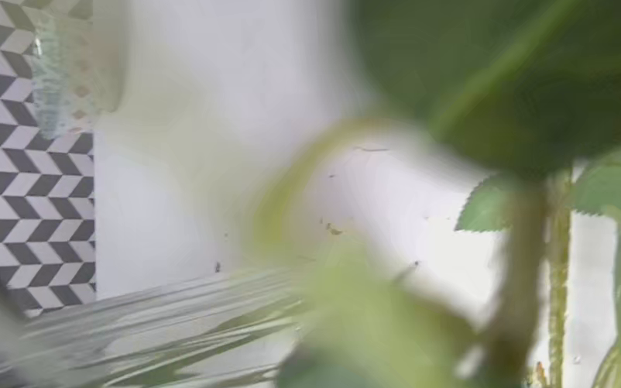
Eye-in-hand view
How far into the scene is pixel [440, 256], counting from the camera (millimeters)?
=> 229 millimeters
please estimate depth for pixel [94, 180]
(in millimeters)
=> 626 millimeters
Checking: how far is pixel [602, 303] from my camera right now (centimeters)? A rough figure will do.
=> 16 centimeters
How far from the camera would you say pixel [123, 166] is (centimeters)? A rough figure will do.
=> 56 centimeters
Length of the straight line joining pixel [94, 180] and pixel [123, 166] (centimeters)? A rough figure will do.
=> 9 centimeters
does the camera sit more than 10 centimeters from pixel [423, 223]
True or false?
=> true
